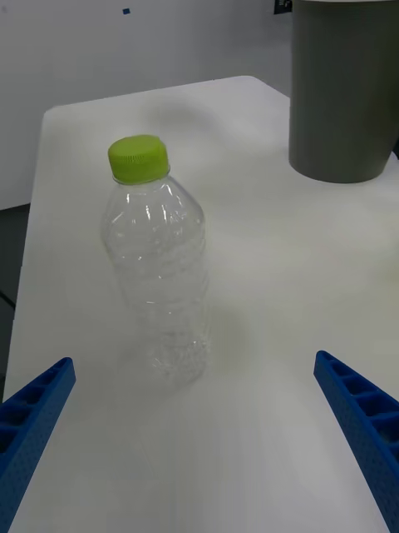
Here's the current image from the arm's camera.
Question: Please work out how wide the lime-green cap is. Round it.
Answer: 3 centimetres.

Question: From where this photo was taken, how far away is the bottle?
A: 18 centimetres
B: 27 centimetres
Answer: A

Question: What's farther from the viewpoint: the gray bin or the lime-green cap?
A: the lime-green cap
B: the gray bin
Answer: B

